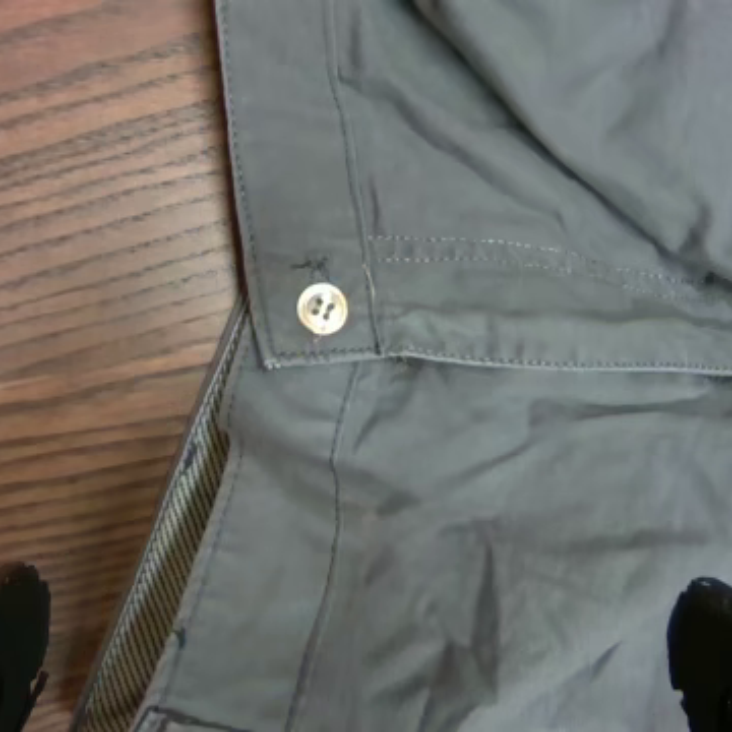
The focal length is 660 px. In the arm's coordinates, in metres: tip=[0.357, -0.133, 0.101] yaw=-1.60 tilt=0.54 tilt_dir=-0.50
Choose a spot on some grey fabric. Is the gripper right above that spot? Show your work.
Grey fabric: pixel (643, 206)
Spot straight below the gripper: (269, 487)
Error right in the picture ≈ 0.131 m
Error up in the picture ≈ 0.095 m
Picture right, in the arm's axes = (cos(yaw), sin(yaw)) = (cos(-1.60), sin(-1.60)) = (-0.029, -1.000)
Picture up, in the arm's axes = (-sin(yaw), cos(yaw)) = (1.000, -0.029)
Move = error right × picture right + error up × picture up = 0.131 × (-0.029, -1.000) + 0.095 × (1.000, -0.029) = (0.091, -0.134) m
Target = tip + move = (0.357, -0.133) + (0.091, -0.134) = (0.448, -0.267) m
Distance to move = √(0.091² + (-0.134)²) = 0.162 m
Lined up (within 0.02 m)? 0.162 ≥ 0.02, so no
